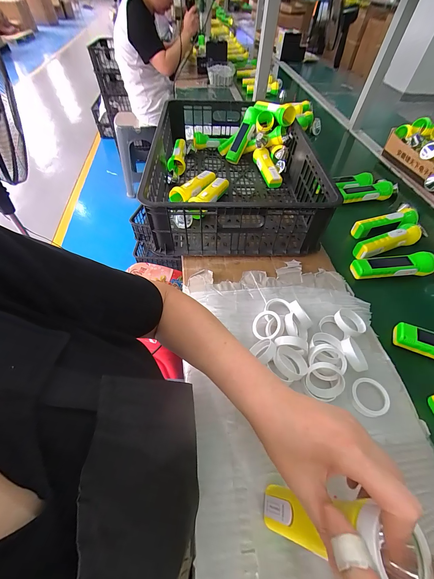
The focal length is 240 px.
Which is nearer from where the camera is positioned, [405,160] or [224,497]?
[224,497]

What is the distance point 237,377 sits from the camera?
0.247 meters

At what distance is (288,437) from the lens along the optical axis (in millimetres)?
198

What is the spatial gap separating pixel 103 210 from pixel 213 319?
6.008ft

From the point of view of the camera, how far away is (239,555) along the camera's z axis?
0.871 feet

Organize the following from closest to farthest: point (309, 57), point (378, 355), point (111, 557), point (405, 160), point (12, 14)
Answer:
point (111, 557) < point (378, 355) < point (405, 160) < point (309, 57) < point (12, 14)

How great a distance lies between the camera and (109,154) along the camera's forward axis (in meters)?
1.580

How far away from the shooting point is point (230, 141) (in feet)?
2.354

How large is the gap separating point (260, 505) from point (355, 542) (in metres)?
0.170

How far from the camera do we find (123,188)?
1.633 m

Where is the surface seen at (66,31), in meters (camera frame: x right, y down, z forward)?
(-0.960, -1.643, 1.532)

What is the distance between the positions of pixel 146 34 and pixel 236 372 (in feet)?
3.357

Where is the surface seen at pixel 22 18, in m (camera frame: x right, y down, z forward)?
(-1.097, -1.526, 1.358)

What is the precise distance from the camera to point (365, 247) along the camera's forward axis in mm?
506

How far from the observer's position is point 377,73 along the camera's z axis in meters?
0.788

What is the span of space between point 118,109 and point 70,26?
35.66 inches

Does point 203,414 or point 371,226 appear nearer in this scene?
point 203,414

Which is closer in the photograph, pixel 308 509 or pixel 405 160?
pixel 308 509

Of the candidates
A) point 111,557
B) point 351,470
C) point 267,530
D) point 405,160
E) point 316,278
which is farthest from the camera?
point 405,160

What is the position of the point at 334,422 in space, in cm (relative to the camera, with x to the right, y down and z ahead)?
(9.3, 10.6, 19.1)

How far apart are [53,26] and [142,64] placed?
4.083ft

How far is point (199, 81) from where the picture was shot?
0.873 meters

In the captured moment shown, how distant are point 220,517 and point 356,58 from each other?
8.547 feet
